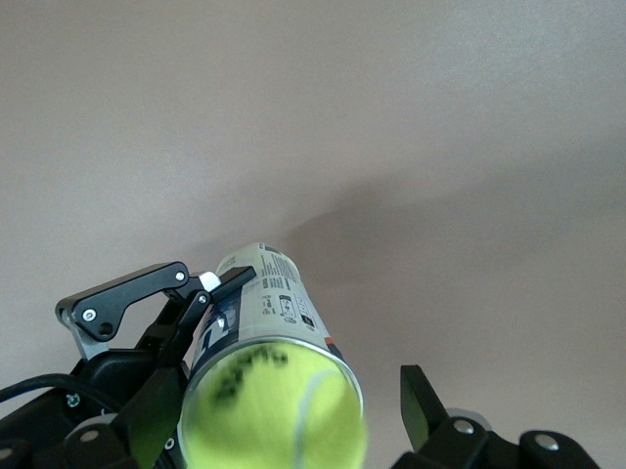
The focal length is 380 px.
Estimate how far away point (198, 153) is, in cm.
37.1
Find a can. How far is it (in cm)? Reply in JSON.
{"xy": [270, 310], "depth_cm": 17.2}
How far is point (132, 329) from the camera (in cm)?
43.1
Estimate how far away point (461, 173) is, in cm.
33.3
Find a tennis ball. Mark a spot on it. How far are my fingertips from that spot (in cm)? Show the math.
Where the fingertips would meet: at (290, 373), depth ≈ 16.4 cm
Tennis ball: at (275, 405), depth ≈ 14.6 cm
Forward = object depth - fingertip depth = 14.6 - 16.4 = -1.8 cm
Right of the fingertips ≈ -0.5 cm
Down from the fingertips ≈ 0.6 cm
Straight-line distance = sqrt(forward^2 + right^2 + down^2) = sqrt((-1.8)^2 + (-0.5)^2 + 0.6^2) = 2.0 cm
